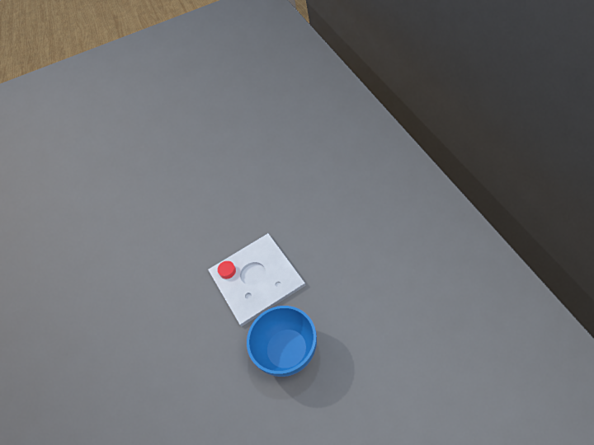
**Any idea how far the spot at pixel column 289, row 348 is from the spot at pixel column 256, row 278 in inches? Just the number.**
6

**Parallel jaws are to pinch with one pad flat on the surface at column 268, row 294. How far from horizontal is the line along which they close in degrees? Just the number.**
90

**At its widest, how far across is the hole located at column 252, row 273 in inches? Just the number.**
2

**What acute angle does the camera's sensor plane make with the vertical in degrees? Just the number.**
52

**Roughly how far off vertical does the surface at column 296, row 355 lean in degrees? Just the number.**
90

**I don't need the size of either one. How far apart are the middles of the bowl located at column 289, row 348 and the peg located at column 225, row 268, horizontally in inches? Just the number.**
7

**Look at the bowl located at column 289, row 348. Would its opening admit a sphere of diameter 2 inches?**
yes

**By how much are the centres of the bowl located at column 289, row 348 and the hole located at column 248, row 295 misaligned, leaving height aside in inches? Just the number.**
5

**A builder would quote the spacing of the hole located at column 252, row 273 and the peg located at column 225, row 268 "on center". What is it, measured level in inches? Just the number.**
2

